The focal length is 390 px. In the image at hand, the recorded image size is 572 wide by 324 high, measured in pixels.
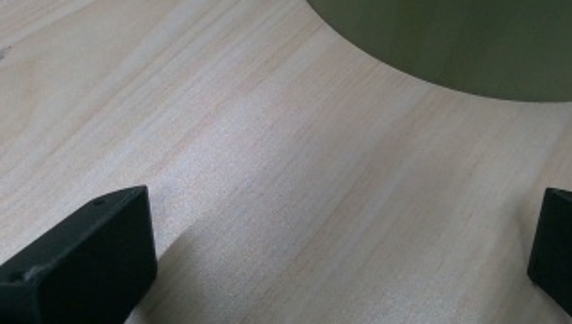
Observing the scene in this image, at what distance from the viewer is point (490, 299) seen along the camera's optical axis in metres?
0.092

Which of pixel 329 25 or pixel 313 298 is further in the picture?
pixel 329 25

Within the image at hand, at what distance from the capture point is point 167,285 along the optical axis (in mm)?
97

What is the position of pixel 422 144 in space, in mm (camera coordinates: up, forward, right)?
(5, 113, 41)

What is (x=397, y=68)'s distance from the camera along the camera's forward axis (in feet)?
0.416

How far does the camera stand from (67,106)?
12.4cm

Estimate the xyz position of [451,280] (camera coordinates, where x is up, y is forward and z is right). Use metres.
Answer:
(-0.030, 0.095, 0.042)

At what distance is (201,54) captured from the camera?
13.2 cm

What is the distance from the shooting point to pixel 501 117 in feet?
0.383

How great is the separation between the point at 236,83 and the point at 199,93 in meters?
0.012

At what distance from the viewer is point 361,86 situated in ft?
0.406

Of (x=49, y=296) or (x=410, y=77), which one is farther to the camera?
(x=410, y=77)

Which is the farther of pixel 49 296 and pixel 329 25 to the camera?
pixel 329 25

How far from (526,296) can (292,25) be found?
0.359 feet

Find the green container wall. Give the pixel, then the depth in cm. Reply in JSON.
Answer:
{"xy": [501, 20], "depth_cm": 9.6}

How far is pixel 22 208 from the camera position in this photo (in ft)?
0.356

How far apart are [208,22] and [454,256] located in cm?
11.1
